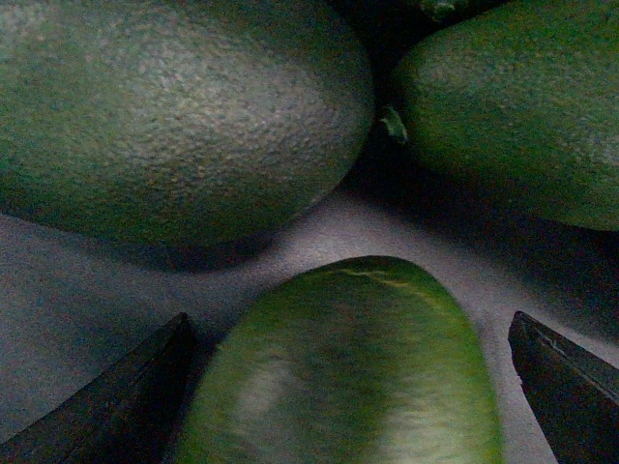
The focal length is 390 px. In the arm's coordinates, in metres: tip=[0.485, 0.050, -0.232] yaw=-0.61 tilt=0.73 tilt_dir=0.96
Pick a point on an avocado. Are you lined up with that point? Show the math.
Avocado: pixel (338, 359)
Spot straight below the gripper: (340, 322)
Offset right in the image ≈ -0.004 m
Offset up in the image ≈ -0.005 m
Image right, in the arm's axes = (cos(yaw), sin(yaw)) = (cos(-0.61), sin(-0.61)) = (0.820, -0.573)
Image up, in the arm's axes = (-sin(yaw), cos(yaw)) = (0.573, 0.820)
Move = offset right · image right + offset up · image up = -0.004 · (0.820, -0.573) + (-0.005) · (0.573, 0.820) = (-0.006, -0.002) m
Target = tip + move = (0.485, 0.050) + (-0.006, -0.002) = (0.479, 0.048) m
Distance to move = √((-0.006)² + (-0.002)²) = 0.006 m
Lined up (within 0.02 m)? 0.006 < 0.02, so yes
